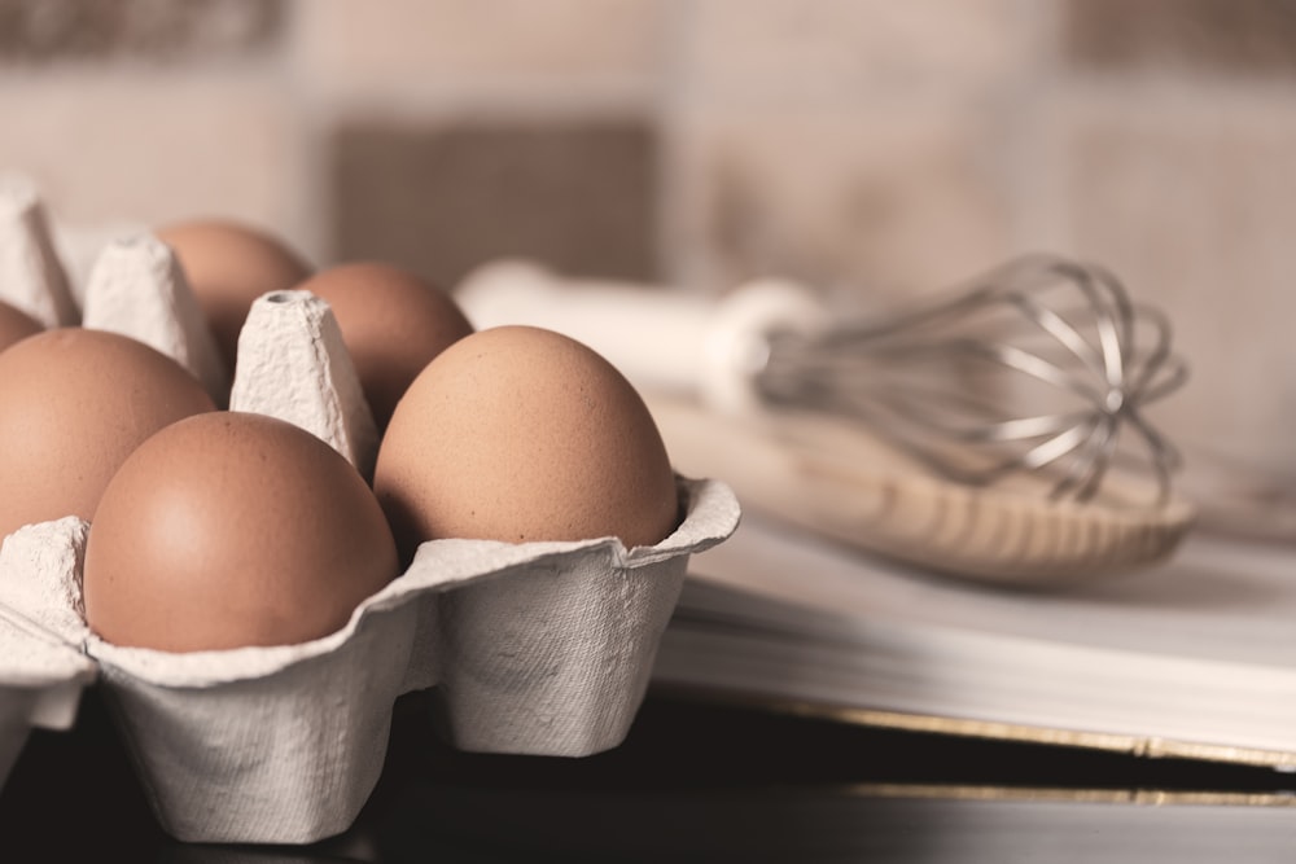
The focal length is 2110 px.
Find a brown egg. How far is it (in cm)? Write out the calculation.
Pixel: (232, 539)
Opposite edges: (87, 562), (382, 518)
Span in pixels = √((382 - 87)² + (562 - 518)²) = 298 px
True span ≈ 4.5 cm
Distance = focal length · true span / span in pixels = 2110 · 4.5 / 298 = 31.9 cm
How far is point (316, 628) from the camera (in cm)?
31.9
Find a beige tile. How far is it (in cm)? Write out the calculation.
Pixel: (843, 198)
Opposite edges: (677, 201), (1006, 201)
Span in pixels = 1006 - 677 = 329 px
True span ≈ 10.0 cm
Distance = focal length · true span / span in pixels = 2110 · 10.0 / 329 = 64.1 cm
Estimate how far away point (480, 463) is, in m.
0.33
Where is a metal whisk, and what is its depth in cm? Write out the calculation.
Pixel: (894, 369)
Opposite edges: (464, 307), (1164, 395)
Span in pixels = √((1164 - 464)² + (395 - 307)²) = 706 px
True span ≈ 17.5 cm
Distance = focal length · true span / span in pixels = 2110 · 17.5 / 706 = 52.3 cm
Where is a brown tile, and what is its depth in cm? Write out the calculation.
Pixel: (497, 197)
Opposite edges: (333, 194), (655, 202)
Span in pixels = √((655 - 333)² + (202 - 194)²) = 322 px
True span ≈ 9.8 cm
Distance = focal length · true span / span in pixels = 2110 · 9.8 / 322 = 64.2 cm
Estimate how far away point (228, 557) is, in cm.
31.6
